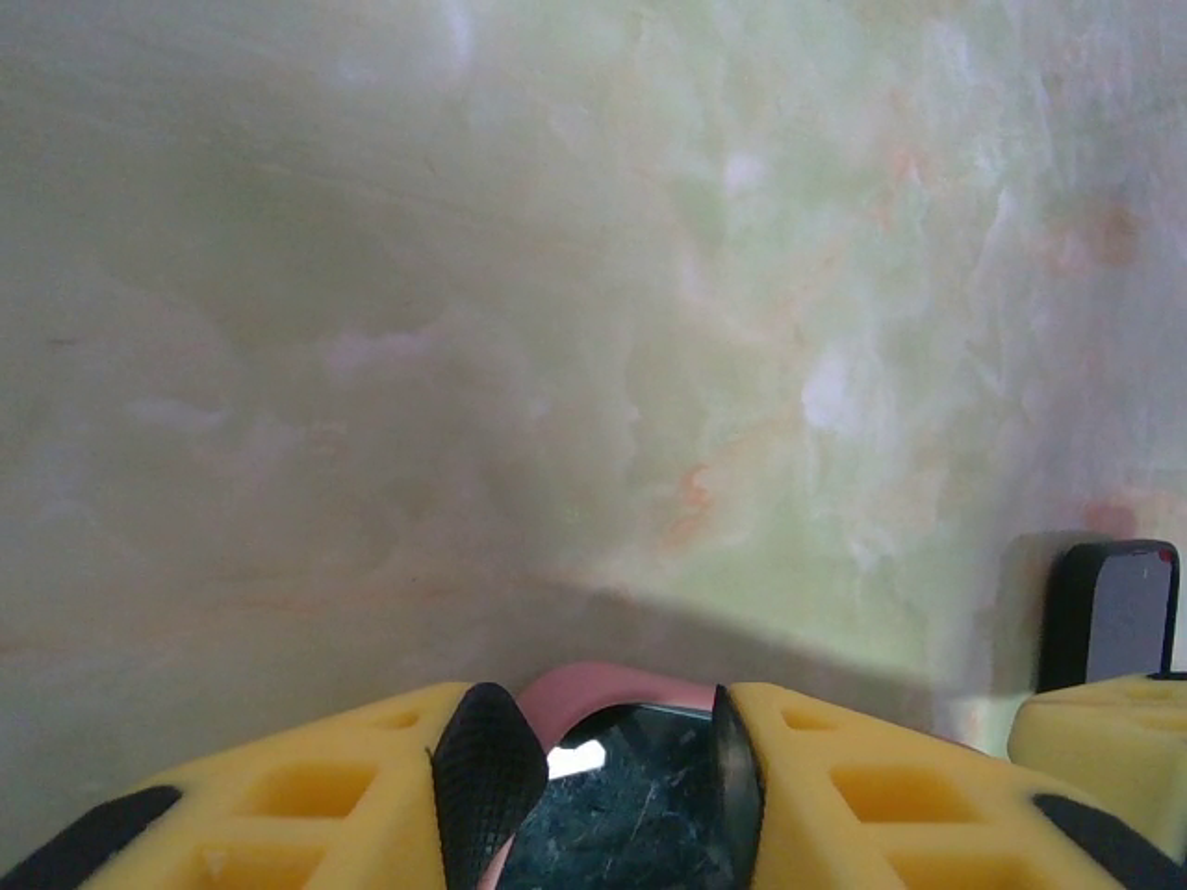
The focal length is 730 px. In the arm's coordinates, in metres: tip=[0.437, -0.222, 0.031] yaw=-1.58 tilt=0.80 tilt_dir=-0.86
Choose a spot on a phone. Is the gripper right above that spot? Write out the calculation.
Phone: at (622, 788)
Spot straight below the gripper: (564, 655)
Gap right in the image ≈ 0.008 m
Gap up in the image ≈ -0.019 m
Image right, in the arm's axes = (cos(yaw), sin(yaw)) = (cos(-1.58), sin(-1.58)) = (-0.009, -1.000)
Image up, in the arm's axes = (-sin(yaw), cos(yaw)) = (1.000, -0.009)
Move = gap right * image right + gap up * image up = 0.008 * (-0.009, -1.000) + (-0.019) * (1.000, -0.009) = (-0.019, -0.008) m
New position = tip + move = (0.437, -0.222) + (-0.019, -0.008) = (0.418, -0.230) m
Length of the move = sqrt((-0.019)^2 + (-0.008)^2) = 0.021 m
Lined up (within 0.02 m)? 0.021 >= 0.02, so no
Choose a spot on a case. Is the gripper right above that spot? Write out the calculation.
Case: at (1110, 610)
Spot straight below the gripper: (564, 655)
Gap right in the image ≈ 0.189 m
Gap up in the image ≈ -0.018 m (measured parallel to the ground, though from here the point appears above the landing spot)
Image right, in the arm's axes = (cos(yaw), sin(yaw)) = (cos(-1.58), sin(-1.58)) = (-0.009, -1.000)
Image up, in the arm's axes = (-sin(yaw), cos(yaw)) = (1.000, -0.009)
Move = gap right * image right + gap up * image up = 0.189 * (-0.009, -1.000) + (-0.018) * (1.000, -0.009) = (-0.020, -0.189) m
New position = tip + move = (0.437, -0.222) + (-0.020, -0.189) = (0.417, -0.411) m
Length of the move = sqrt((-0.020)^2 + (-0.189)^2) = 0.190 m
Lined up (within 0.02 m)? 0.190 >= 0.02, so no
